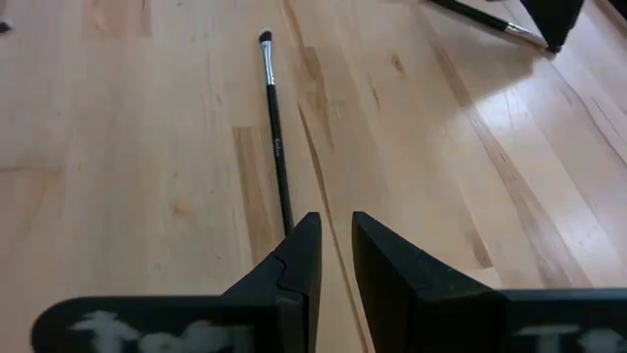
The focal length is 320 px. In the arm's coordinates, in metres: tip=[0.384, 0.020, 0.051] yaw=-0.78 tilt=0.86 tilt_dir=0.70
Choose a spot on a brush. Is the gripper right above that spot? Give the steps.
Brush: pixel (277, 137)
Spot straight below the gripper: (319, 266)
Error right in the image: about -0.026 m
Error up in the image: about 0.074 m
Image right, in the arm's axes = (cos(yaw), sin(yaw)) = (cos(-0.78), sin(-0.78)) = (0.711, -0.703)
Image up, in the arm's axes = (-sin(yaw), cos(yaw)) = (0.703, 0.711)
Move = error right * image right + error up * image up = -0.026 * (0.711, -0.703) + 0.074 * (0.703, 0.711) = (0.034, 0.071) m
Goal = tip + move = (0.384, 0.020) + (0.034, 0.071) = (0.418, 0.091) m
Distance to move = sqrt(0.034^2 + 0.071^2) = 0.079 m
Lined up (within 0.02 m)? 0.079 >= 0.02, so no
